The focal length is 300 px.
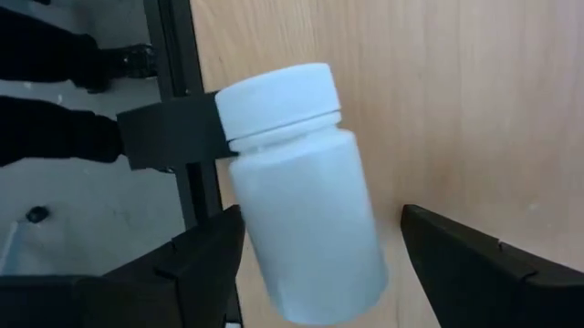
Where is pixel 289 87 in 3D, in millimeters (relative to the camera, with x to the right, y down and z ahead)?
(-1, -20, 76)

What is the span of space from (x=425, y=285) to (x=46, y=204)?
1.390m

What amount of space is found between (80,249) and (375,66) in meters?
1.335

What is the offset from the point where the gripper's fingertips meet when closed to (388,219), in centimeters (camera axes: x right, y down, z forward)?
(2.7, 0.3, 0.7)

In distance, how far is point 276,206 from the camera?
0.079 meters

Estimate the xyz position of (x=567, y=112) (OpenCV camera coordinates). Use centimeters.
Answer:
(9.2, -1.7, 9.8)

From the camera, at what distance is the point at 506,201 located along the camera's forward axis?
0.106 m

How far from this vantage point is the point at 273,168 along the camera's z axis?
76 mm

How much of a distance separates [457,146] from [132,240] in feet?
3.804

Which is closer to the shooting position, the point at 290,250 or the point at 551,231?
the point at 290,250

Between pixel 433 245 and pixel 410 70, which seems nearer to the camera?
pixel 433 245

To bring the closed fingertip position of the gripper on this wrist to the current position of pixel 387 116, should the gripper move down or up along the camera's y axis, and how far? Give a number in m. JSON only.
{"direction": "up", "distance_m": 0.037}

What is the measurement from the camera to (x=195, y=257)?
0.216 feet

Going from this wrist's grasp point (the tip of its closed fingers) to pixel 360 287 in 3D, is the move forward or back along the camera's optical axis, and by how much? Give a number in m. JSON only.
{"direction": "back", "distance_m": 0.025}

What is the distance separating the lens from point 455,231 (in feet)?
0.259

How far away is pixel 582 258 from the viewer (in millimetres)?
105

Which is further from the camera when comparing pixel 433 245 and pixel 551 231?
pixel 551 231

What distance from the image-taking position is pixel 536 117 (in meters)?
0.100

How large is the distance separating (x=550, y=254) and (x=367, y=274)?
7.6cm

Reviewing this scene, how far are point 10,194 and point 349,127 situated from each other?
1.494 metres

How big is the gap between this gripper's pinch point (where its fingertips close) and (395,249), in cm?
3.6

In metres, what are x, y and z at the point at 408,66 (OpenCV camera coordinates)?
(0.042, -0.035, 0.106)

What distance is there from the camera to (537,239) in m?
0.106

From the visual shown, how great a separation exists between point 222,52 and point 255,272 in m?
0.097

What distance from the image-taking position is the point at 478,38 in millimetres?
99
